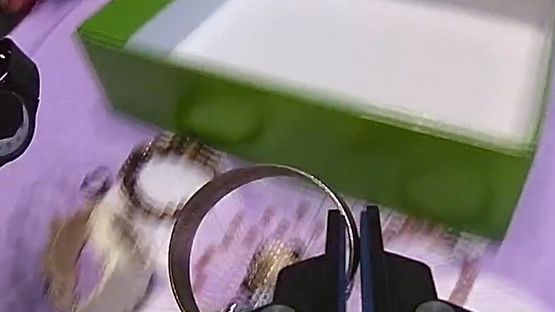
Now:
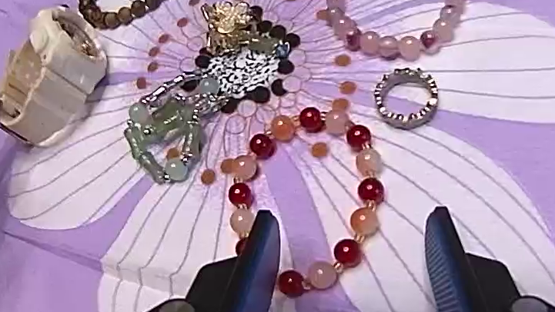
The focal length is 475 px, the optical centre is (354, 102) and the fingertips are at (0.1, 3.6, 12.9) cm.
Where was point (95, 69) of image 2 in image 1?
[144, 275]
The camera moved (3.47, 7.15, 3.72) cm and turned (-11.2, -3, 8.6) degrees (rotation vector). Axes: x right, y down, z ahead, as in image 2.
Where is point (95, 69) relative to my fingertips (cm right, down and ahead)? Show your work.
Match in image 1: (144, 275)
Lens distortion: too large to triangulate
Estimated depth ≈ 18.7 cm
Right of the camera ≈ -11.5 cm
Down from the camera ≈ -1.4 cm
From the fingertips = (right, down, depth) - fingertips = (-11.5, -1.4, 18.7) - (0.1, 3.6, 12.9) = (-11.6, -5.0, 5.8) cm
Between the fingers? no
